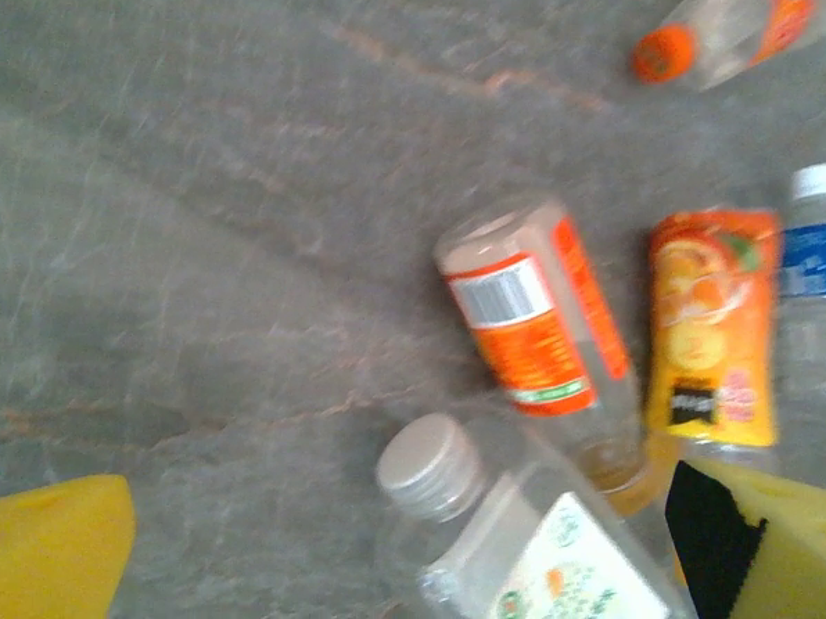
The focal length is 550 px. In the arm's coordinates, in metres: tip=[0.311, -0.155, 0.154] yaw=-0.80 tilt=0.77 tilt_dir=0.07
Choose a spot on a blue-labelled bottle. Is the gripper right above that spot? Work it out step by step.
Blue-labelled bottle: pixel (821, 288)
Going straight down, the gripper lands at: (215, 411)
Gap right in the picture ≈ 0.376 m
Gap up in the picture ≈ 0.059 m
Picture right, in the arm's axes = (cos(yaw), sin(yaw)) = (cos(-0.80), sin(-0.80)) = (0.697, -0.717)
Picture up, in the arm's axes = (-sin(yaw), cos(yaw)) = (0.717, 0.697)
Move = gap right * picture right + gap up * picture up = 0.376 * (0.697, -0.717) + 0.059 * (0.717, 0.697) = (0.304, -0.228) m
Goal = tip + move = (0.311, -0.155) + (0.304, -0.228) = (0.615, -0.383) m
Distance to move = sqrt(0.304^2 + (-0.228)^2) = 0.380 m
Lined up (within 0.02 m)? 0.380 >= 0.02, so no
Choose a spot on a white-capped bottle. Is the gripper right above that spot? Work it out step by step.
White-capped bottle: pixel (509, 551)
Going straight down, the gripper lands at: (215, 411)
Gap right in the picture ≈ 0.101 m
Gap up in the picture ≈ -0.056 m
Picture right, in the arm's axes = (cos(yaw), sin(yaw)) = (cos(-0.80), sin(-0.80)) = (0.697, -0.717)
Picture up, in the arm's axes = (-sin(yaw), cos(yaw)) = (0.717, 0.697)
Move = gap right * picture right + gap up * picture up = 0.101 * (0.697, -0.717) + (-0.056) * (0.717, 0.697) = (0.030, -0.111) m
Goal = tip + move = (0.311, -0.155) + (0.030, -0.111) = (0.341, -0.266) m
Distance to move = sqrt(0.030^2 + (-0.111)^2) = 0.115 m
Lined up (within 0.02 m)? 0.115 >= 0.02, so no
